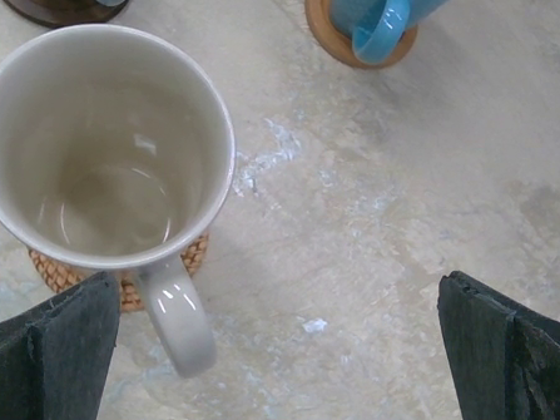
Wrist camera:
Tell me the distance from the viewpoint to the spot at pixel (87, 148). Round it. 11in
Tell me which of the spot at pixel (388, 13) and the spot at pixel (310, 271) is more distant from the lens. the spot at pixel (310, 271)
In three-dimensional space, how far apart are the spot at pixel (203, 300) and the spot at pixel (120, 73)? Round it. 6in
